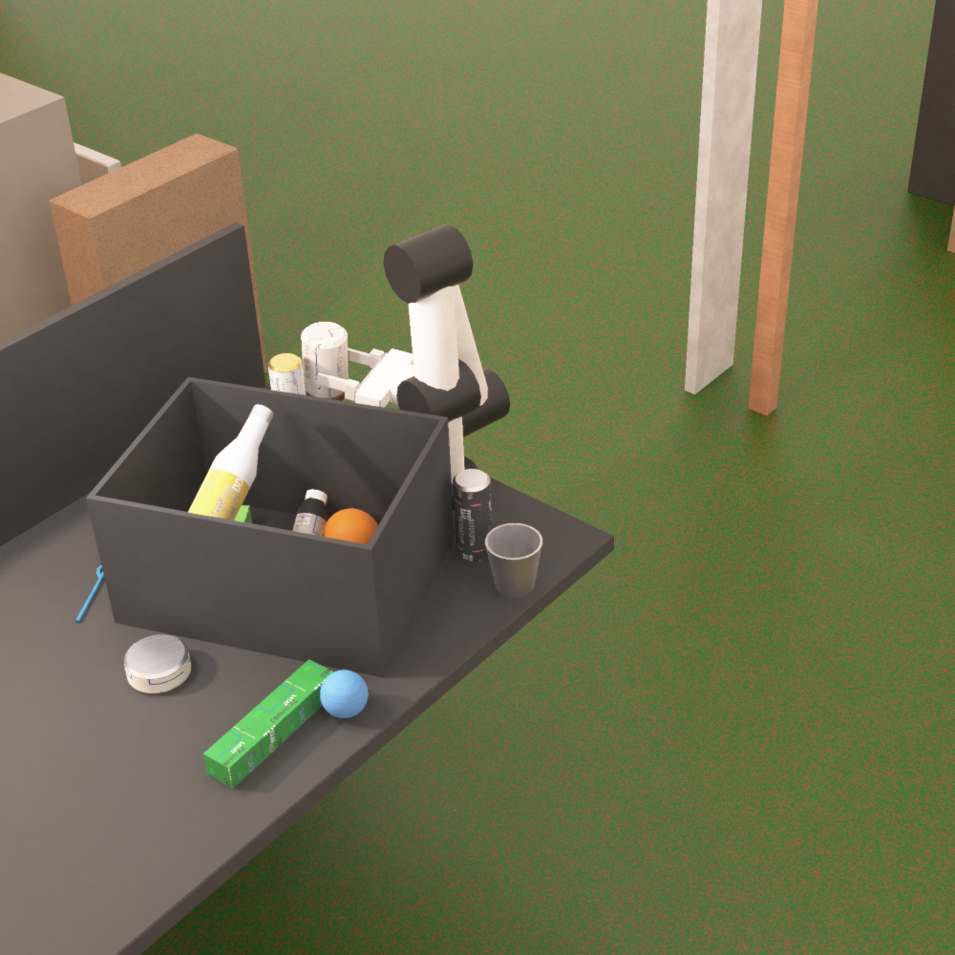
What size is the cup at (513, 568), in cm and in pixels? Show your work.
Physical size ~ 10.4 cm
Edge pixels: (513, 523), (513, 597)
Size in pixels = 597 - 523 = 74 px
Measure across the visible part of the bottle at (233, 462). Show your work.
Physical size ~ 5.7 cm
Edge pixels: (217, 454), (255, 473)
Size in pixels = sqrt((255 - 217)**2 + (473 - 454)**2) = 42 px
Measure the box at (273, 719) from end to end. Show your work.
Physical size ~ 20.6 cm
Edge pixels: (212, 776), (328, 669)
Size in pixels = sqrt((328 - 212)**2 + (776 - 669)**2) = 158 px
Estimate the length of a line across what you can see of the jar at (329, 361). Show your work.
Physical size ~ 7.2 cm
Edge pixels: (303, 361), (348, 361)
Size in pixels = 348 - 303 = 45 px
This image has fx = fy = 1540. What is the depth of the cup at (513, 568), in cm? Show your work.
Distance = focal length * physical size / size in pixels = 1540 * 10.4 / 74 = 216.4 cm
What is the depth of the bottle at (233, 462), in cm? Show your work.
Distance = focal length * physical size / size in pixels = 1540 * 5.7 / 42 = 209.0 cm
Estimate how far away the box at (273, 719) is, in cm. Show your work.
Distance = focal length * physical size / size in pixels = 1540 * 20.6 / 158 = 200.8 cm
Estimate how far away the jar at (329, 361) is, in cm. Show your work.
Distance = focal length * physical size / size in pixels = 1540 * 7.2 / 45 = 246.4 cm
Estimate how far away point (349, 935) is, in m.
2.513
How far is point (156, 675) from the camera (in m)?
2.009
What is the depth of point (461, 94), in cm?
526.2
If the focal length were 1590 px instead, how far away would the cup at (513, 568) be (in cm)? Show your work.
Distance = focal length * physical size / size in pixels = 1590 * 10.4 / 74 = 223.5 cm
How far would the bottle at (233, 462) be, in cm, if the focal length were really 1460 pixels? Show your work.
Distance = focal length * physical size / size in pixels = 1460 * 5.7 / 42 = 198.1 cm
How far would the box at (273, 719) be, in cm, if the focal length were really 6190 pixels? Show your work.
Distance = focal length * physical size / size in pixels = 6190 * 20.6 / 158 = 807.1 cm
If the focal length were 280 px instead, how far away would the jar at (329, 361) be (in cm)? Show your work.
Distance = focal length * physical size / size in pixels = 280 * 7.2 / 45 = 44.8 cm
